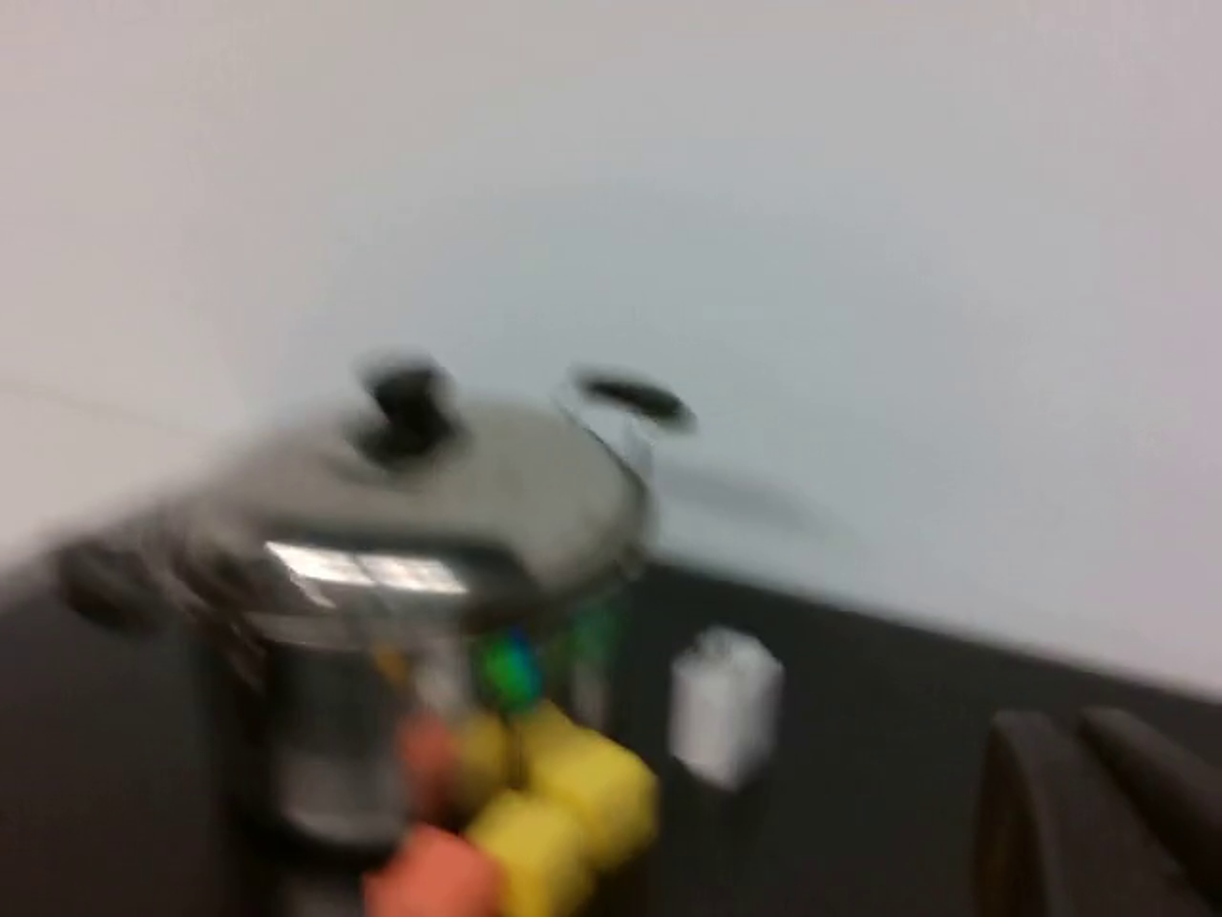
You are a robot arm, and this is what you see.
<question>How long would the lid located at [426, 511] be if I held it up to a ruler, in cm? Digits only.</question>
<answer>20.9</answer>
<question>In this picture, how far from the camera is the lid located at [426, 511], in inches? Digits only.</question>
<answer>20.1</answer>
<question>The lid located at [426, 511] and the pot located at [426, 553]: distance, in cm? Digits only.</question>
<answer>3.7</answer>
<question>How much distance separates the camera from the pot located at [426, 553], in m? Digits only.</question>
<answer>0.478</answer>
